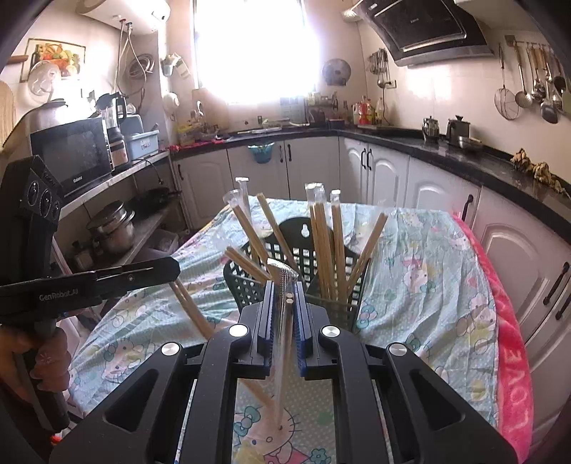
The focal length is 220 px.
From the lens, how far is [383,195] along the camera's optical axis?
1.080m

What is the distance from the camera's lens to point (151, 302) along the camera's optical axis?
1.241ft

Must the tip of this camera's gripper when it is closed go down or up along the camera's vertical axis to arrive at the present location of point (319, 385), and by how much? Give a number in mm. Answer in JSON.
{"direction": "down", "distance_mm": 153}

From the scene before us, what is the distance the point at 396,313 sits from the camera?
0.986 feet

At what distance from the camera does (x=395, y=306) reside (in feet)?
1.030

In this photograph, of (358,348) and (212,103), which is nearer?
(358,348)

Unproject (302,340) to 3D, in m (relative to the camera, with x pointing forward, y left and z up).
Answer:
(0.075, -0.007, -0.040)

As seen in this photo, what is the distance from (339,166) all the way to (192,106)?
1.426m

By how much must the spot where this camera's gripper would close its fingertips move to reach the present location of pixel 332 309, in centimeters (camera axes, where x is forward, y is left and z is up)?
(9.6, -5.2, -4.6)

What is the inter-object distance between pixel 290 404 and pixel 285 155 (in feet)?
4.946

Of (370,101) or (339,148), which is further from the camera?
(370,101)

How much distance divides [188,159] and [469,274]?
5.406 feet

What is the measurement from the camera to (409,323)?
280 millimetres

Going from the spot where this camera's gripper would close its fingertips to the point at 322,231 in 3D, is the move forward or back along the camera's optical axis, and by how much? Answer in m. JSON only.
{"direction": "forward", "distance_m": 0.123}

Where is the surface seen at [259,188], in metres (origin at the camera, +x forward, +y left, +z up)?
(1.603, 0.182, 0.340)

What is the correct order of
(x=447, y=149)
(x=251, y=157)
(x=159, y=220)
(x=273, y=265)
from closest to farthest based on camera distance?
(x=273, y=265) → (x=447, y=149) → (x=159, y=220) → (x=251, y=157)

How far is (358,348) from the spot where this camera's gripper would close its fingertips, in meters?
0.067

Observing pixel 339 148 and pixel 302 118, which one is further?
pixel 302 118

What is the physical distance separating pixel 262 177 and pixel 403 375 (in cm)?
159.3

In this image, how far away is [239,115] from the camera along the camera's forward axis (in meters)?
1.812

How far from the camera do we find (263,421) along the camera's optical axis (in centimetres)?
18.8

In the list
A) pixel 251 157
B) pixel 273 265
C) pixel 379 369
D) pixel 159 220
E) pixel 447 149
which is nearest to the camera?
pixel 379 369

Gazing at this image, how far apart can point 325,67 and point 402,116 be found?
884 mm

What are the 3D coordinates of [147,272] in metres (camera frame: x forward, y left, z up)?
(0.126, 0.093, -0.026)

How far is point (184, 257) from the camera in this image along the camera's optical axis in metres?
0.508

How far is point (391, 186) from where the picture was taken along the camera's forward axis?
97.0cm

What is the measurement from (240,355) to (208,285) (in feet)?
1.220
